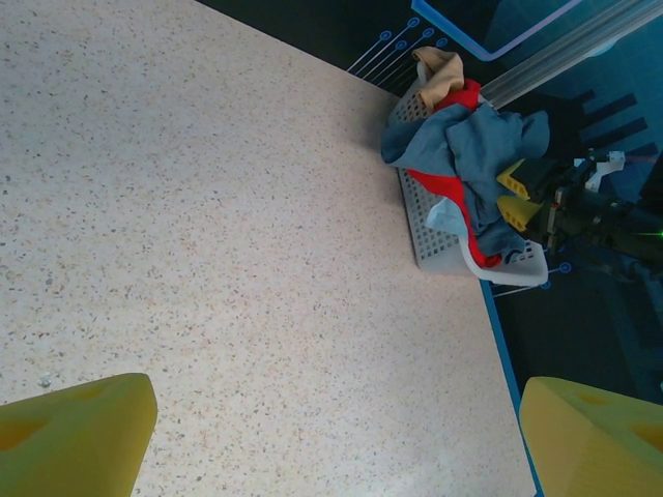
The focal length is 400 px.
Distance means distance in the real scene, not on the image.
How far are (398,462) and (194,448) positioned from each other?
9.80 inches

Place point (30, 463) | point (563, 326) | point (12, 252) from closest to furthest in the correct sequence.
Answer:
point (30, 463), point (12, 252), point (563, 326)

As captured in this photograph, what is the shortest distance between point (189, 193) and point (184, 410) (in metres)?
0.199

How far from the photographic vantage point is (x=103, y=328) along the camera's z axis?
30.8 cm

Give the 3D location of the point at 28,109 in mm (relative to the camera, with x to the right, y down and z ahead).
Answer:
(-245, -112, 322)

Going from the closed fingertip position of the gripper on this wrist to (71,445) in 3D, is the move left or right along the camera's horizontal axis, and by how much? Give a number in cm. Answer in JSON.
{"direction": "left", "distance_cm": 4.5}

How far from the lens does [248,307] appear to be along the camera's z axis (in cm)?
39.9

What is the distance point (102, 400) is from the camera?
0.076 m

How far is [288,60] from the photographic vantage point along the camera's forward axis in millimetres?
560

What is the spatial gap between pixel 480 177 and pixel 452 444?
0.354 metres

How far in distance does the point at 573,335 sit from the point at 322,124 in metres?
0.521

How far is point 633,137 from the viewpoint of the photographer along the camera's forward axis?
1.989 feet

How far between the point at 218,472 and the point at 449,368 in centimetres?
36.5

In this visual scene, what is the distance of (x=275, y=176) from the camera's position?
0.476 m

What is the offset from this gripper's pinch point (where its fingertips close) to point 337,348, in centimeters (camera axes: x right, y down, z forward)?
(0.5, 7.9, 36.4)

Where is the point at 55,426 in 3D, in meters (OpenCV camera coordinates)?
(-0.047, 0.030, 0.068)

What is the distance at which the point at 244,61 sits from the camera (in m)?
0.503

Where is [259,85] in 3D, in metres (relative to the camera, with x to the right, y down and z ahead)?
(-0.091, -0.205, 0.507)

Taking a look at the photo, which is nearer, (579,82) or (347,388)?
(347,388)

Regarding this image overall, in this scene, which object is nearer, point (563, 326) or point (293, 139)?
point (293, 139)

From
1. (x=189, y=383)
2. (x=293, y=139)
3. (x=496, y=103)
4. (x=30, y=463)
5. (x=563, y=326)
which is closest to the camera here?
(x=30, y=463)

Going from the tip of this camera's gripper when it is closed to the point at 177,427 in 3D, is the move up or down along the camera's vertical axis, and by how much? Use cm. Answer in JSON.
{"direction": "down", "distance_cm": 11.0}

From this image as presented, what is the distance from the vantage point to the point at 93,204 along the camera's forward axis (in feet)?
1.090

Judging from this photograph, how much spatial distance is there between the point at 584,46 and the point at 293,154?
1.708 feet

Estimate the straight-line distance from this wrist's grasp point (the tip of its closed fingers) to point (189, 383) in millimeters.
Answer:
285

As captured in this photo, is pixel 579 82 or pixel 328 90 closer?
pixel 328 90

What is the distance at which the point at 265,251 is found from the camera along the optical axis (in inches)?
17.09
